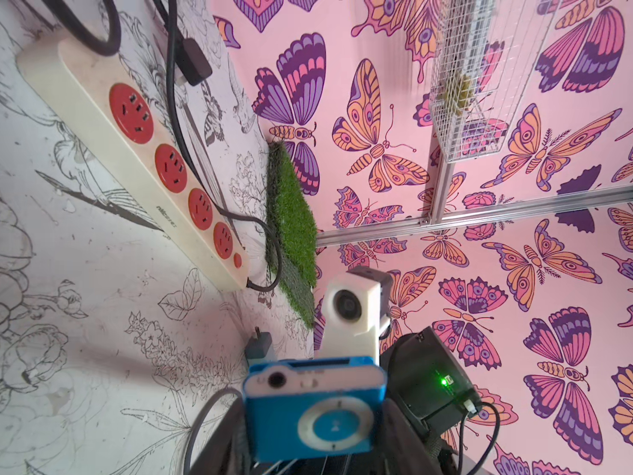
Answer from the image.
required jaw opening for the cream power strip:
5.2 centimeters.
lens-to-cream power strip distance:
16.8 centimeters.
